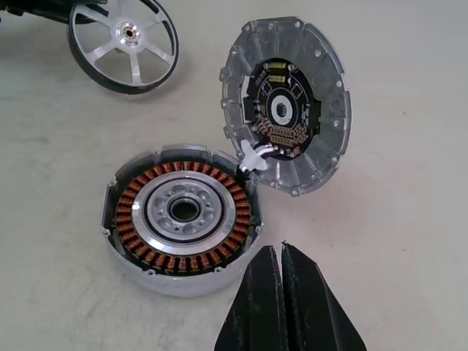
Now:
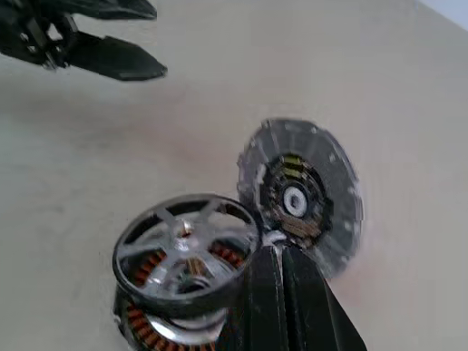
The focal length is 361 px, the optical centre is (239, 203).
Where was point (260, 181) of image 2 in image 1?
[245, 95]
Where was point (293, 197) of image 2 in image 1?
[279, 105]
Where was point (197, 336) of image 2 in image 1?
[187, 248]
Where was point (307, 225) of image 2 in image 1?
[295, 132]
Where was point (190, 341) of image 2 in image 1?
[181, 252]
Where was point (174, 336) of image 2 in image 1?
[164, 248]
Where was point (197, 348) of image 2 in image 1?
[187, 259]
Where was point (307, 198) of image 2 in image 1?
[293, 103]
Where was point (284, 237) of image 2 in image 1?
[272, 149]
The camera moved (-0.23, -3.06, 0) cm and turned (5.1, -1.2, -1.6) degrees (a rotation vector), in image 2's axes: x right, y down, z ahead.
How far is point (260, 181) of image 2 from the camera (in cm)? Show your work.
Match in image 1: (245, 95)
Lens distortion: small
Without the rotation = (245, 95) rotated by (-5.1, 1.2, 1.6) degrees = (255, 129)
Disparity in y = 129 − 181 = -52 px
Pixels from centre = 129 − 203 = -74 px
Depth = (focal length × move down − pixels from centre × move ahead) / disparity = (361 × (-3.06) − (-74) × 0) / (-52) = (-1104.66 − 0) / (-52) = -1104.66 / (-52) = 21.2 cm
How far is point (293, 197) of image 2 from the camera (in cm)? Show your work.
Match in image 1: (279, 105)
Lens distortion: small
Without the rotation = (279, 105) rotated by (-5.1, 1.2, 1.6) degrees = (288, 140)
Disparity in y = 140 − 197 = -57 px
Pixels from centre = 140 − 203 = -63 px
Depth = (focal length × move down − pixels from centre × move ahead) / disparity = (361 × (-3.06) − (-63) × 0) / (-57) = (-1104.66 − 0) / (-57) = -1104.66 / (-57) = 19.4 cm
